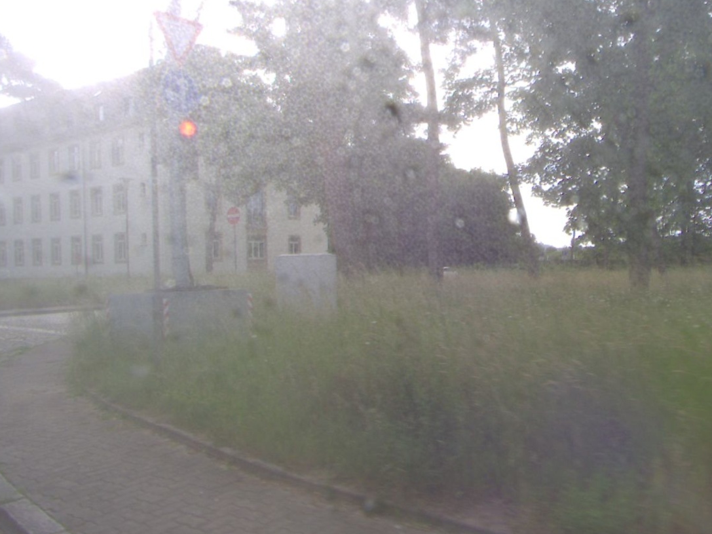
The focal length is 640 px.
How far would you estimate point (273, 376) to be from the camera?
6.08 meters

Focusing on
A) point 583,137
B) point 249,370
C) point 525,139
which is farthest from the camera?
point 525,139

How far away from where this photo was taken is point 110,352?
29.9 ft

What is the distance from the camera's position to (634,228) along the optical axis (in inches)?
668

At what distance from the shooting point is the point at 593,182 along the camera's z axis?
1816cm

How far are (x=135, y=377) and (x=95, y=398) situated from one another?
21.8 inches

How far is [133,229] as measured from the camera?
167 feet

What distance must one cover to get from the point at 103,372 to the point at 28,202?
58405mm

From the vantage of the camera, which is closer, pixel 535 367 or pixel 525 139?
pixel 535 367

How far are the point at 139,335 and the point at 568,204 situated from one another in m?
13.7

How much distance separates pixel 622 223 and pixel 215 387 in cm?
1625

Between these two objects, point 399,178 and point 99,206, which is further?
point 99,206

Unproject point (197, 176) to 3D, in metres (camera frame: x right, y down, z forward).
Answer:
(-2.20, -1.24, 9.73)

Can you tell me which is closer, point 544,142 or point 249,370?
point 249,370

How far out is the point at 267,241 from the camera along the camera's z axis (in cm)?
5559

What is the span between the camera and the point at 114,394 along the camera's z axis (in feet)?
24.4

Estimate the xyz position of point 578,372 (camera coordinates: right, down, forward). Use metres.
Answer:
(1.41, 0.65, 3.92)

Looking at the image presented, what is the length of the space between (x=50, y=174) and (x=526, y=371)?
60.2 m

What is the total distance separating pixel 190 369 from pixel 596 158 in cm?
1332

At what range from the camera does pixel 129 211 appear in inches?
2022

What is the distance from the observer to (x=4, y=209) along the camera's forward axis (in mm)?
63978

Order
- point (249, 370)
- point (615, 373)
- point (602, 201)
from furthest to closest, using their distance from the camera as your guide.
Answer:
point (602, 201) > point (249, 370) > point (615, 373)

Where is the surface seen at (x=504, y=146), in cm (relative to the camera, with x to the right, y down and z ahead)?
(797, -621, 3371)
